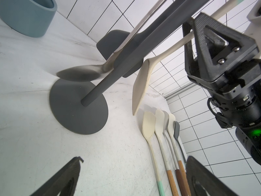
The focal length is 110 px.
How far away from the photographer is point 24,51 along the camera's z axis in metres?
0.200

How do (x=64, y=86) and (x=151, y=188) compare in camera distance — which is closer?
(x=64, y=86)

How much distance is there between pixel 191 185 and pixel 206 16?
170 mm

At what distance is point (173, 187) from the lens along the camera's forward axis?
380 millimetres

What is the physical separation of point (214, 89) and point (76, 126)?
0.242m

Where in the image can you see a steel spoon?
[80,74]

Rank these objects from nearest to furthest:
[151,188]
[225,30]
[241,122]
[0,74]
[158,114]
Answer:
[225,30], [0,74], [241,122], [151,188], [158,114]

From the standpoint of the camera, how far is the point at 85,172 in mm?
194

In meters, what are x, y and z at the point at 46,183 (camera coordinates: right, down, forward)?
(-0.047, 0.045, 0.061)

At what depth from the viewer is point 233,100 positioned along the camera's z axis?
174mm

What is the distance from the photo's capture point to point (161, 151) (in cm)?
44.7

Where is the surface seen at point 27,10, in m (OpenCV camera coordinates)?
(-0.173, -0.138, 0.182)

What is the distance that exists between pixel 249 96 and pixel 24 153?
332 mm

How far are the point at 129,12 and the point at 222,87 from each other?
0.394 metres

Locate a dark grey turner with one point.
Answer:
(112, 44)

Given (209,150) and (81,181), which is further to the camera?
(209,150)

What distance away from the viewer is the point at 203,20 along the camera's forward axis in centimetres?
13.6

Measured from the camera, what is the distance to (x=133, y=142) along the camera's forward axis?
0.337 m

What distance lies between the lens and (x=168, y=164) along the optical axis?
41.8 centimetres
